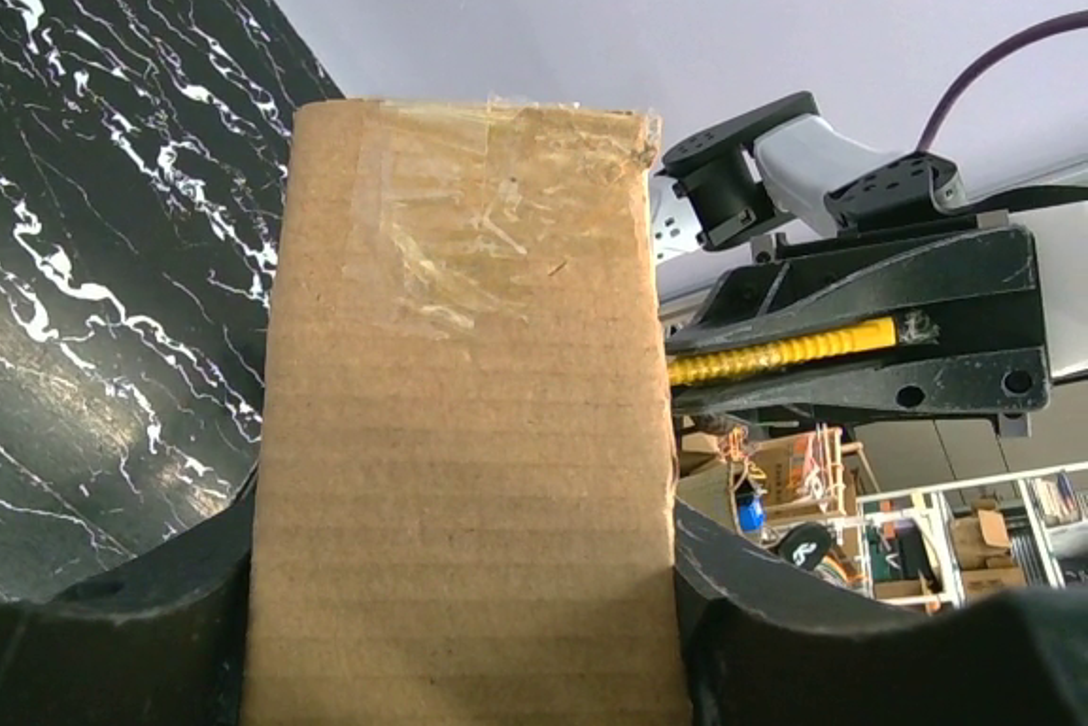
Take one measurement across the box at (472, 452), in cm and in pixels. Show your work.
True size ~ 5.0 cm
Edges: (262, 450), (674, 454)
Size in the image = sqrt((674 - 262)**2 + (454 - 450)**2) = 412 px
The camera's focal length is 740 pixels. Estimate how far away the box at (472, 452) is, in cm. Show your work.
Distance from the camera = focal length * true size / size in the image = 740 * 5.0 / 412 = 9.0 cm
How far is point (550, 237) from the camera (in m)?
0.099
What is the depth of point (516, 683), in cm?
8.2
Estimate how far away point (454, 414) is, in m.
0.090
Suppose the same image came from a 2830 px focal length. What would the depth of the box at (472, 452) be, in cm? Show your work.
Distance from the camera = focal length * true size / size in the image = 2830 * 5.0 / 412 = 34.3 cm
